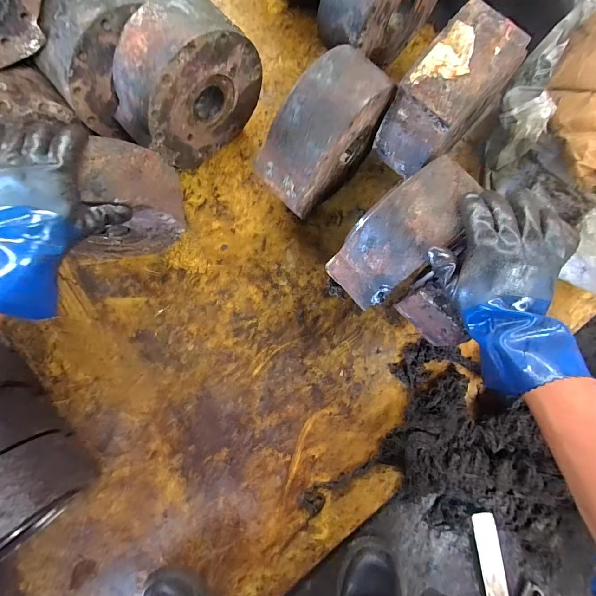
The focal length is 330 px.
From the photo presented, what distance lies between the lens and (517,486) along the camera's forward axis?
1.709ft

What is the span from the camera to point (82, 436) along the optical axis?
0.59m

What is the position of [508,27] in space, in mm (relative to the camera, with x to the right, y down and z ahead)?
(248, -319, 387)

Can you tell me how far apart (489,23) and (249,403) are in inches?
25.11

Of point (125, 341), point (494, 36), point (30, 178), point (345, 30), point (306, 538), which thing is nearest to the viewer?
point (30, 178)

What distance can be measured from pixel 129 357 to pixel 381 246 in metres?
0.50

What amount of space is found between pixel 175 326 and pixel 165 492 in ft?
0.95

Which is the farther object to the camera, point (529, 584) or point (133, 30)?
point (529, 584)

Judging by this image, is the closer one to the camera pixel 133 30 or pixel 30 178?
pixel 30 178

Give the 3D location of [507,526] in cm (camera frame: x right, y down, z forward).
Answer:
(34.0, 37.1, 53.4)

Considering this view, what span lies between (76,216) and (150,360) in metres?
0.31

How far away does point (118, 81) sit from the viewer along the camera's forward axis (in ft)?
1.59

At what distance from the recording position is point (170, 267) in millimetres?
631

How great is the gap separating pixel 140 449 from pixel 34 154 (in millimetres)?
484

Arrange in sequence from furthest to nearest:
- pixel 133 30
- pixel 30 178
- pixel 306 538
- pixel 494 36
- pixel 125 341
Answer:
pixel 125 341 > pixel 306 538 > pixel 133 30 > pixel 494 36 > pixel 30 178

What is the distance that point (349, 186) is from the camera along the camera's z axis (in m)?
0.63

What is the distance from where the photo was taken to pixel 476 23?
393 millimetres

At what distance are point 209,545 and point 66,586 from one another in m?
0.26

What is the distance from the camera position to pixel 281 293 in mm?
614

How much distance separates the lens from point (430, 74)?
0.41 m

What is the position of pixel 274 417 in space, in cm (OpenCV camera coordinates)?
(-4.3, 21.3, 58.6)

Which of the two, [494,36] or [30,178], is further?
[494,36]

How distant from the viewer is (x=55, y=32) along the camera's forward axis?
43.7cm
